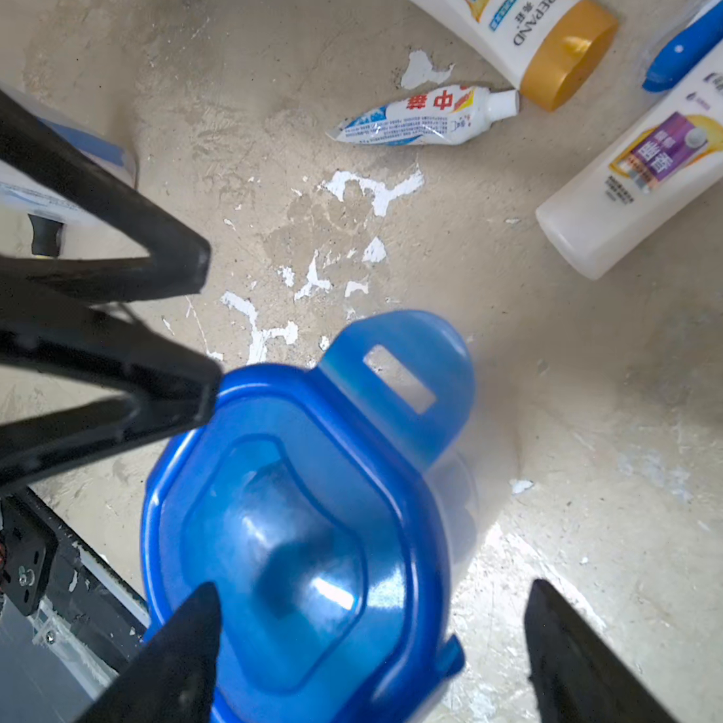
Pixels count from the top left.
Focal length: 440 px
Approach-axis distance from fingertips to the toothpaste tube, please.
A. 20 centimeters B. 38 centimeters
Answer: A
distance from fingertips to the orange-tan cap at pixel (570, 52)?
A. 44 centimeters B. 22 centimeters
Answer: B
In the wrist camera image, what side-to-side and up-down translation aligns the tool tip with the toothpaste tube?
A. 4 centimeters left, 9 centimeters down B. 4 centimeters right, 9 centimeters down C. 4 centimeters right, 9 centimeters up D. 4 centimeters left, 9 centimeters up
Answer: C
